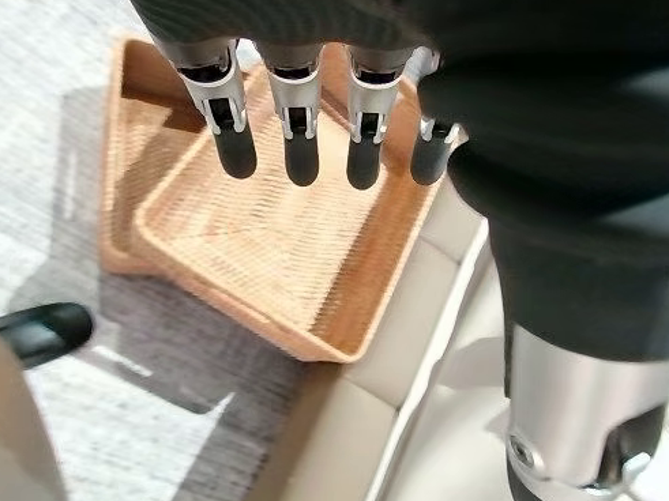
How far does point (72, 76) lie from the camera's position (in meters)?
0.582

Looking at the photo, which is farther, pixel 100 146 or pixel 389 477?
pixel 100 146

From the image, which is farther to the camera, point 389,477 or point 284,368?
point 284,368

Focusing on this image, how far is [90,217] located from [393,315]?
418 mm

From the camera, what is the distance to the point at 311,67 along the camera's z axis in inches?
5.49

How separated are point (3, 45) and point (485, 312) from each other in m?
0.700

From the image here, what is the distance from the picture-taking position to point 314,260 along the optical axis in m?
0.564

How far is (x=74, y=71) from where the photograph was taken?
0.584m

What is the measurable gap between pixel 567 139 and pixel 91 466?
628 millimetres

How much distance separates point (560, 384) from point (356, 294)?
464 millimetres

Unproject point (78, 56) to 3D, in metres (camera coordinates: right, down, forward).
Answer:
(-0.356, -0.269, 0.591)

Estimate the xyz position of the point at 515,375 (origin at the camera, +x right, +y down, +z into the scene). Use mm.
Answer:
(30, 21, 71)

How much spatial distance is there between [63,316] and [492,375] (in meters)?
0.501

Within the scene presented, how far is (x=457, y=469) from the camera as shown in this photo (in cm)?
39.6

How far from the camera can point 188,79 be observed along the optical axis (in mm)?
126

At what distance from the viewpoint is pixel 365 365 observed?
46.9 centimetres

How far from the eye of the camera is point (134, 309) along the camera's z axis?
56.1 centimetres

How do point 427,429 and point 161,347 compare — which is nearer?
point 427,429

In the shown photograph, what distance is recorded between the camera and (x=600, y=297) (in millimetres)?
52

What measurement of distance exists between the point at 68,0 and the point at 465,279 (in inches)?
26.24

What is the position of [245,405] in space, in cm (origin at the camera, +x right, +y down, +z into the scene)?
(-13.2, 22.9, 61.1)
